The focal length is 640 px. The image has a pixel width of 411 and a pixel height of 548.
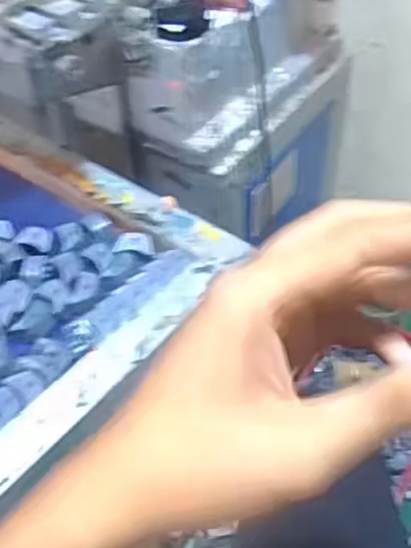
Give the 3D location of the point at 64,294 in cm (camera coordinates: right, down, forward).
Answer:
(-12.8, 1.9, 58.8)

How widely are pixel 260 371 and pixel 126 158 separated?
2.005 ft

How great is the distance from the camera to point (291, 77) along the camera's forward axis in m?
0.819

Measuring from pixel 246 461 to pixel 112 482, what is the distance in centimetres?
4.7

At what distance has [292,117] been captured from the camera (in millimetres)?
833

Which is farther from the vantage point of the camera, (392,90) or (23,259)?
(392,90)

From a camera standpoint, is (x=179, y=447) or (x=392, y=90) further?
(x=392, y=90)

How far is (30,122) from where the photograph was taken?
2.471ft

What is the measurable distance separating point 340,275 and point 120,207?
47.0 cm

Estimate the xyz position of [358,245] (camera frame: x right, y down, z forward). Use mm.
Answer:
(51, -9, 209)

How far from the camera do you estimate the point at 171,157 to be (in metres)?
0.763

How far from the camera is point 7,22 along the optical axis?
0.532 meters

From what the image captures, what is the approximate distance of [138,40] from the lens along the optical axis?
25.98 inches

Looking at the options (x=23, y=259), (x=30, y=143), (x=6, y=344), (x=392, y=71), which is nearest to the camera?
(x=6, y=344)

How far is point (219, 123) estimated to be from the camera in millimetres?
748

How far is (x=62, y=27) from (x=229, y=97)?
10.86 inches

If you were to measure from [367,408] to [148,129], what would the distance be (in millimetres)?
601

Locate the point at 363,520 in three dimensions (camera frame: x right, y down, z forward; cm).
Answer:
(13.4, 20.9, 53.4)

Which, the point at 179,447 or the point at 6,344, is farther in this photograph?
the point at 6,344

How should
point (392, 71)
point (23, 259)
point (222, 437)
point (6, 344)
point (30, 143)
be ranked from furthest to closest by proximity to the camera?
point (392, 71) > point (30, 143) > point (23, 259) > point (6, 344) > point (222, 437)

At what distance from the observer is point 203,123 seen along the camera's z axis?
29.17 inches

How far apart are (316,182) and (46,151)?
443mm

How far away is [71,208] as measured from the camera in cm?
68.3
